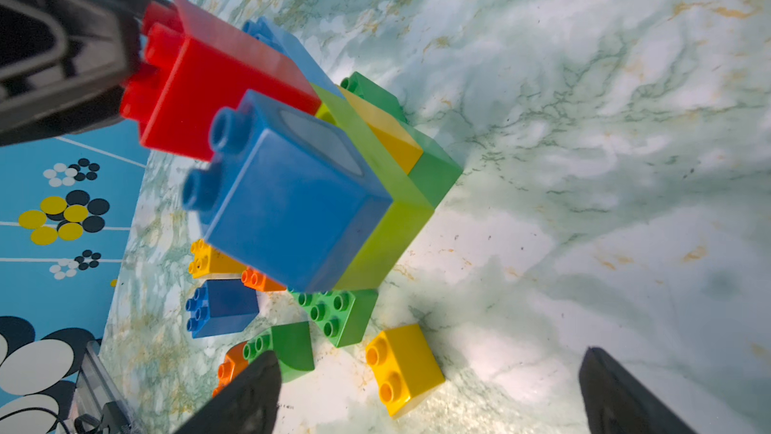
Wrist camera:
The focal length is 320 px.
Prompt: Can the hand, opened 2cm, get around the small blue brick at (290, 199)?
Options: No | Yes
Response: No

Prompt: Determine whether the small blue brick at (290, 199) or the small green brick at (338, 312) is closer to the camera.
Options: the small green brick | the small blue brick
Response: the small blue brick

